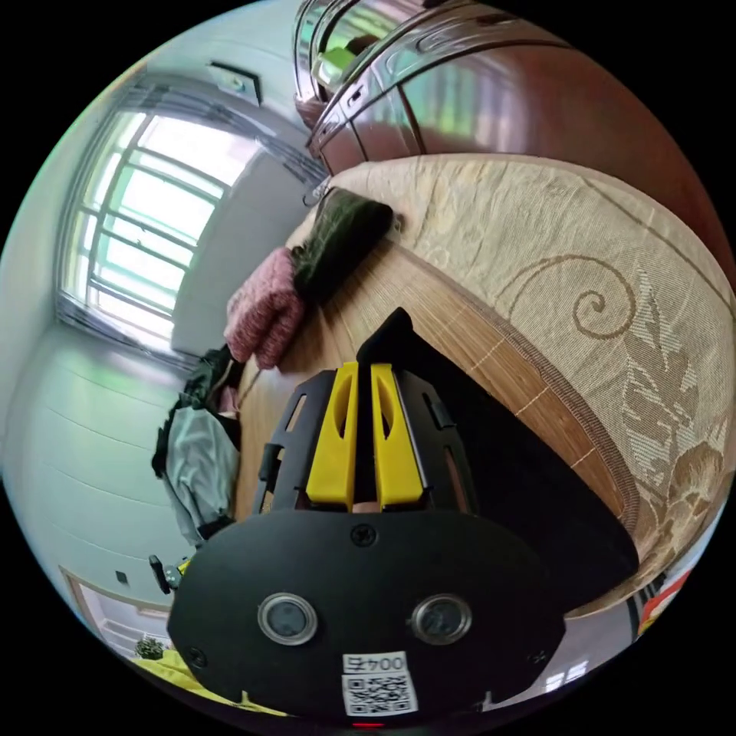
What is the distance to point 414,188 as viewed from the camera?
1.055ft

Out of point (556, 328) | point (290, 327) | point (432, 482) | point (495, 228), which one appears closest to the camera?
point (432, 482)

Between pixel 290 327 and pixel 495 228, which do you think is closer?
pixel 495 228

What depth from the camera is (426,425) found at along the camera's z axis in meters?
0.081

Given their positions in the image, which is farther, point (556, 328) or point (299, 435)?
point (556, 328)

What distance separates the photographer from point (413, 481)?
0.063m

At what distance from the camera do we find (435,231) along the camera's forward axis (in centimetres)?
29.8

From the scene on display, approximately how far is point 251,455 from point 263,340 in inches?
14.75

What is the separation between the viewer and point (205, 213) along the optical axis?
122.1 cm

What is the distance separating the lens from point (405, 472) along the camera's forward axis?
0.213 feet

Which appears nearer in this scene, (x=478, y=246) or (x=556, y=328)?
(x=556, y=328)

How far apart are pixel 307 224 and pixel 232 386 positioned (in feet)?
3.088

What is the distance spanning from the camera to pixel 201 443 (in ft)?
2.293

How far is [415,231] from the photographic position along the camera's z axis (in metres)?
0.344

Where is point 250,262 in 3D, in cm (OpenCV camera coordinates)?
(-111.3, -104.4, 168.9)

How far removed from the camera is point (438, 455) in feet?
0.228

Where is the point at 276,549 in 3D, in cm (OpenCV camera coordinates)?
(-2.3, 4.4, 4.0)

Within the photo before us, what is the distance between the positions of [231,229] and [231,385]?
4.957 ft

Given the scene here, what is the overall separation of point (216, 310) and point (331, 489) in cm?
252.3

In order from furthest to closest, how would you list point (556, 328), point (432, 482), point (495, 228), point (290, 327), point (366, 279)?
1. point (290, 327)
2. point (366, 279)
3. point (495, 228)
4. point (556, 328)
5. point (432, 482)

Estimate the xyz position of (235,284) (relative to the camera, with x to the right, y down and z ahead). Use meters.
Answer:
(-1.315, -0.876, 1.784)

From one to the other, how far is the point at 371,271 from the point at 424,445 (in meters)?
0.435

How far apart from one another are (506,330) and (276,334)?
0.548m
